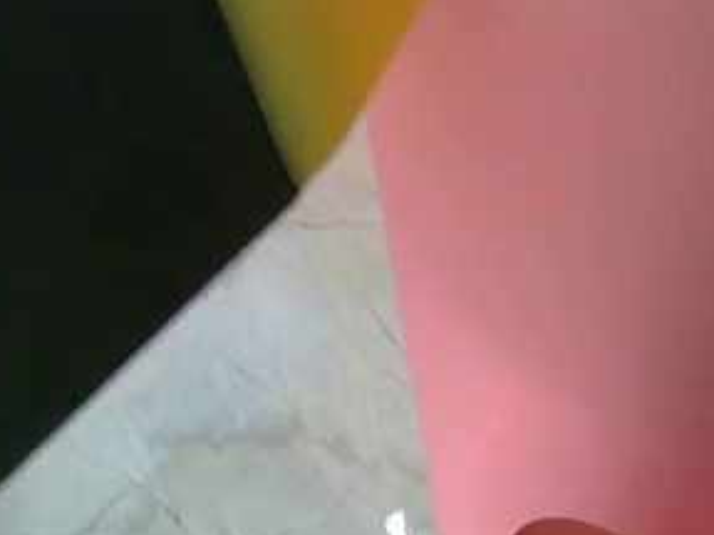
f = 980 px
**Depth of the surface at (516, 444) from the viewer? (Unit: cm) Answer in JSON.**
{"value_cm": 12.1}

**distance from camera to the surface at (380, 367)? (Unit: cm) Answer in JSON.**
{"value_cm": 13.8}

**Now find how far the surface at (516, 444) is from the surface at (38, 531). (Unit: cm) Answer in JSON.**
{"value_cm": 22.9}

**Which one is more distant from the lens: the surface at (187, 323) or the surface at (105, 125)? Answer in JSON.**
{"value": "surface at (187, 323)"}

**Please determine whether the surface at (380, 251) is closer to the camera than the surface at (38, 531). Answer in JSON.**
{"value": true}

